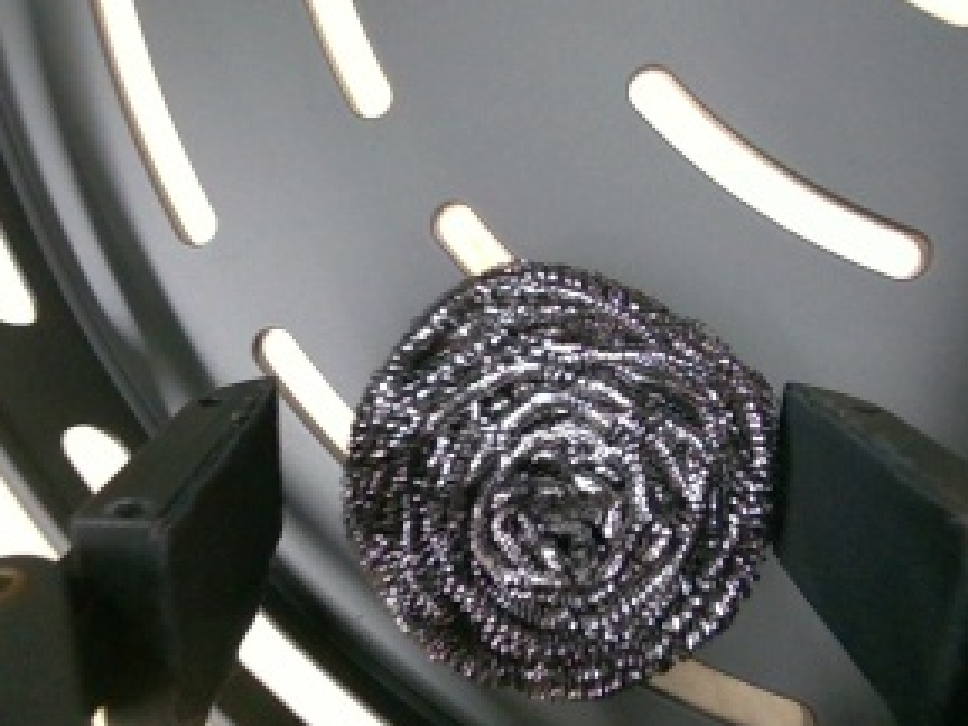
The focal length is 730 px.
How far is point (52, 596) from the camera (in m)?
0.062
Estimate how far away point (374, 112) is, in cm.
13.4
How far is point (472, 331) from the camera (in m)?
0.099
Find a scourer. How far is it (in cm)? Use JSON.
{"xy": [566, 472], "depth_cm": 9.2}
